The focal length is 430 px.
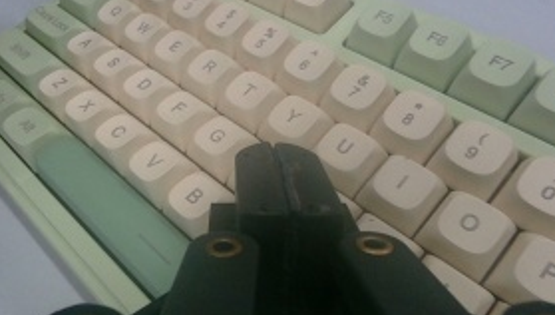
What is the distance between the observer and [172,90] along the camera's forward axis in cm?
14.6

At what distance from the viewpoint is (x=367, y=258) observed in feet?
0.230

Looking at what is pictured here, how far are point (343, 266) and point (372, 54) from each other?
0.310 feet

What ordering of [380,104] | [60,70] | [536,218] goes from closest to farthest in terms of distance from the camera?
[536,218] → [380,104] → [60,70]

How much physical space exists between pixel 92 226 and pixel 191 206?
32 millimetres

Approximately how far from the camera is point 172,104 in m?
0.142

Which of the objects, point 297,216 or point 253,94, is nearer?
point 297,216

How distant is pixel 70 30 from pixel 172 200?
9.6cm

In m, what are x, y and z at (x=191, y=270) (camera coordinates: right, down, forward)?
(-0.013, 0.018, 0.066)

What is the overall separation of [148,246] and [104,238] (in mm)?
16

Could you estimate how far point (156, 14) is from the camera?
17.3cm

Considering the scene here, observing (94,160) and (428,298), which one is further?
(94,160)

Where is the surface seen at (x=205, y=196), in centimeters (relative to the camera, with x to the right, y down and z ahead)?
(-2.0, 1.1, 12.1)

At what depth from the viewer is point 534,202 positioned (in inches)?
4.25

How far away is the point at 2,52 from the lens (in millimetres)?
167

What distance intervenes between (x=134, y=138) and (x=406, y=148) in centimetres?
8.2

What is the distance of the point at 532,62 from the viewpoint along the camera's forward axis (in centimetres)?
12.6

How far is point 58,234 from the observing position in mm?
128

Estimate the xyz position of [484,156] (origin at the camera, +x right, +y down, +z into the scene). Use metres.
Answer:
(0.053, 0.000, 0.116)

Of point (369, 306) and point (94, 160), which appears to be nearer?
point (369, 306)

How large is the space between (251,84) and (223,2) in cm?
4.5

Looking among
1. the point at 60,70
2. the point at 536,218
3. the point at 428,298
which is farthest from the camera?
the point at 60,70

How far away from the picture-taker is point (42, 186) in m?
0.136
